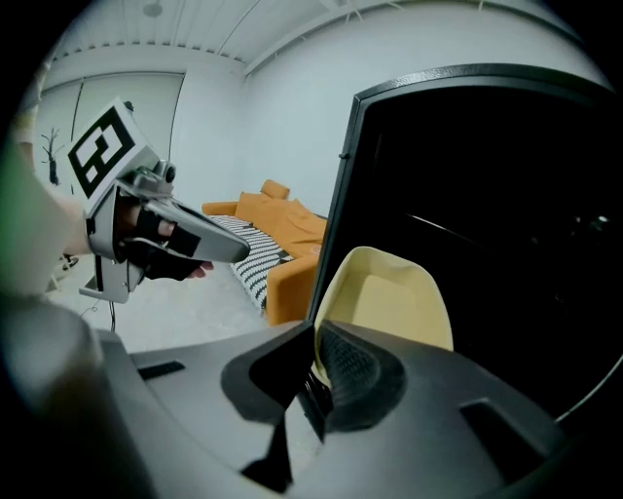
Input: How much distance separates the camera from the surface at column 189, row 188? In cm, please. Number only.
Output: 177.7
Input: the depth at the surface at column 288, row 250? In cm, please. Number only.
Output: 103.0
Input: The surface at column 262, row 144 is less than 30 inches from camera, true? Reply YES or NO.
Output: NO.
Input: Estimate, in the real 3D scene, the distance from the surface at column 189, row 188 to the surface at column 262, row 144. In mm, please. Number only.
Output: 1383
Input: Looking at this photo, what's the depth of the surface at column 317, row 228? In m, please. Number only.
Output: 0.951
